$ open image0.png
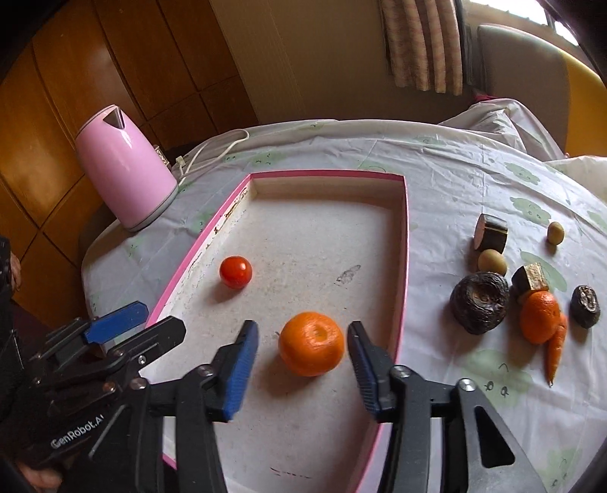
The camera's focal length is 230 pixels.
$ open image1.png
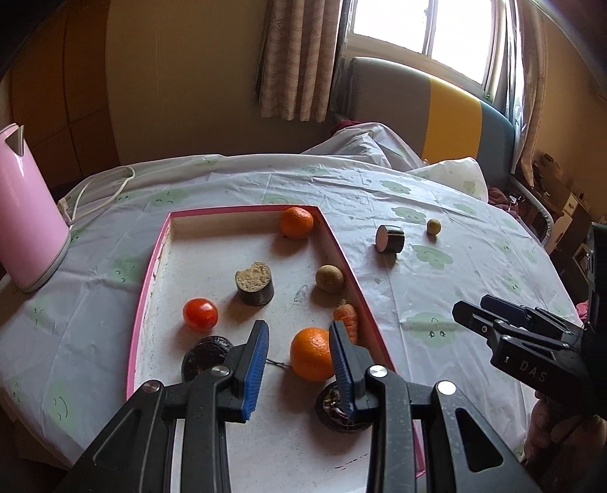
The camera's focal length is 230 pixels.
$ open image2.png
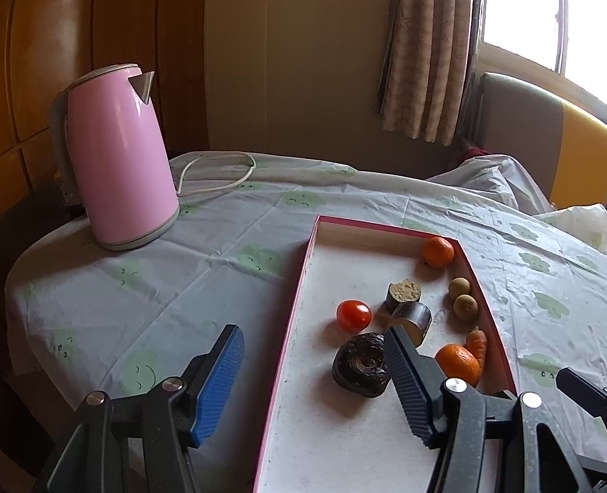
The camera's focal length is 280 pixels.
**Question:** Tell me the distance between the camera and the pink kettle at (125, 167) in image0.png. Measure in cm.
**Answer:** 28.6

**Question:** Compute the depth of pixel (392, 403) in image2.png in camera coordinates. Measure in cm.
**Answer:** 18.1

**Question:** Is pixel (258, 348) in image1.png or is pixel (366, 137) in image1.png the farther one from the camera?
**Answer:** pixel (366, 137) in image1.png

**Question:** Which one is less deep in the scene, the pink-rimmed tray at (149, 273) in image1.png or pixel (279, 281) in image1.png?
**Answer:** pink-rimmed tray at (149, 273) in image1.png

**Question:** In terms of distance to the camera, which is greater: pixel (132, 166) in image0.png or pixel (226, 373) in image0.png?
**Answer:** pixel (132, 166) in image0.png

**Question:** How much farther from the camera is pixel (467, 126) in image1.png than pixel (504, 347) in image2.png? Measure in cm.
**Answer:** 63.4

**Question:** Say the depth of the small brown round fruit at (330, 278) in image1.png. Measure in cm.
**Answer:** 21.6

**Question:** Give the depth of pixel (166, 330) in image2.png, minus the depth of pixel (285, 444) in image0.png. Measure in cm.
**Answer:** 11.3

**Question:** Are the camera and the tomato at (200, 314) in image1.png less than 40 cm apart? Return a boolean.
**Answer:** true

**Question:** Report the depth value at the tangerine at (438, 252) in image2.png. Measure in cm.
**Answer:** 30.0

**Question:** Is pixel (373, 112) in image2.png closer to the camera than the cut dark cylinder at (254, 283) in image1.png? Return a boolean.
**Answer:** false

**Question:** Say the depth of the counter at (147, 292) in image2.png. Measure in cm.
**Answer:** 26.7

